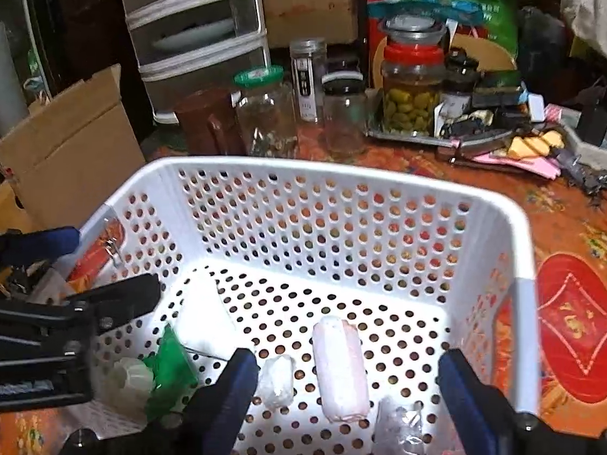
Side to side, the width of the pink-white roll located at column 338, row 370 is about 3.5 cm.
distance from the pink-white roll located at column 338, row 370 to the white perforated basket located at column 330, row 170 is roughly 13.8 cm
Seen from the camera, the white perforated basket located at column 330, row 170 lies at a depth of 22.3 cm.
